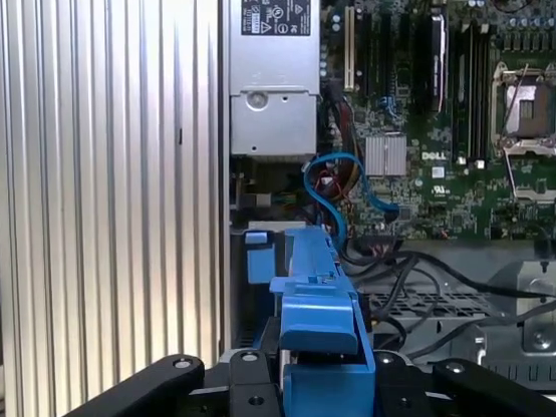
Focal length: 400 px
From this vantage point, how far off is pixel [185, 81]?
45.2cm
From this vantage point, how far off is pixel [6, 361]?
46.7cm
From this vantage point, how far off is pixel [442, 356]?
36.6cm
